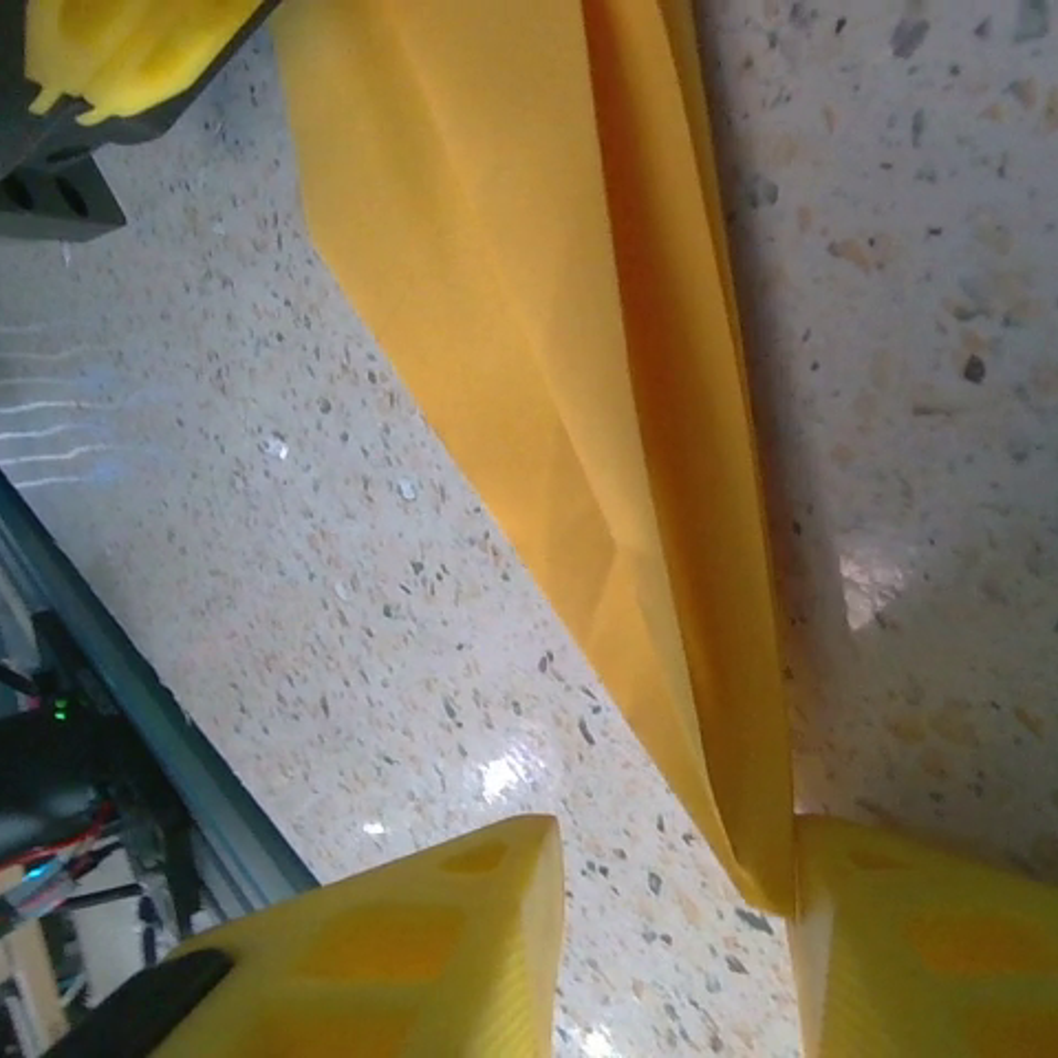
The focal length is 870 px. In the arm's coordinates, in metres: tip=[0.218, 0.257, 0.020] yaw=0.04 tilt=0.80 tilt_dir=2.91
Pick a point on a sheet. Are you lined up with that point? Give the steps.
Sheet: at (547, 331)
Spot straight below the gripper: (692, 846)
Error right in the image: about -0.020 m
Error up in the image: about 0.055 m
Image right, in the arm's axes = (cos(yaw), sin(yaw)) = (cos(0.04), sin(0.04)) = (0.999, 0.040)
Image up, in the arm's axes = (-sin(yaw), cos(yaw)) = (-0.040, 0.999)
Move = error right * image right + error up * image up = -0.020 * (0.999, 0.040) + 0.055 * (-0.040, 0.999) = (-0.022, 0.054) m
Target = tip + move = (0.218, 0.257) + (-0.022, 0.054) = (0.196, 0.311) m
Distance to move = sqrt((-0.022)^2 + 0.054^2) = 0.058 m
Lined up (within 0.02 m)? 0.058 >= 0.02, so no
